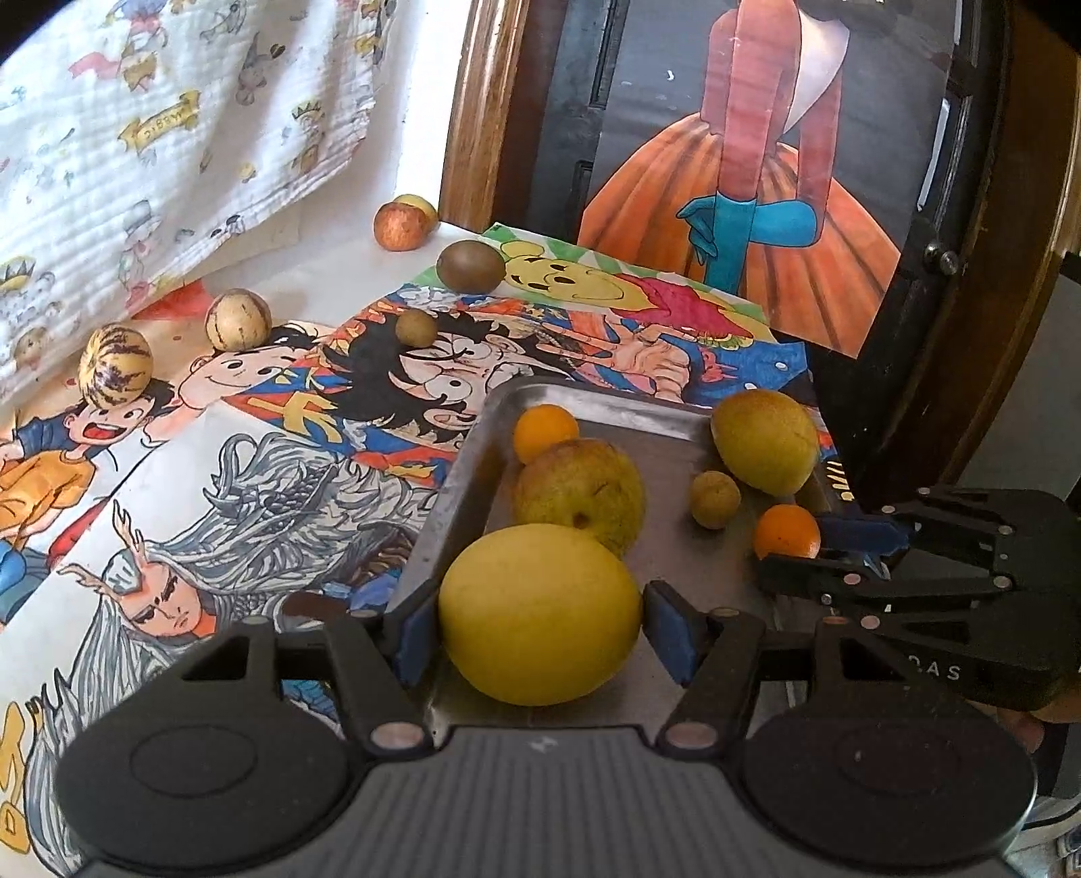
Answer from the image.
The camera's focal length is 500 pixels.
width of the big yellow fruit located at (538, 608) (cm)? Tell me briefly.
Maybe 5.1 centimeters.

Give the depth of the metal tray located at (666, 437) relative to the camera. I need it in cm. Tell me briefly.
About 29.2 centimeters from the camera.

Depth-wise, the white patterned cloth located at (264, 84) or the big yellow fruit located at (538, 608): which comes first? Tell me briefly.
The closer one is the big yellow fruit.

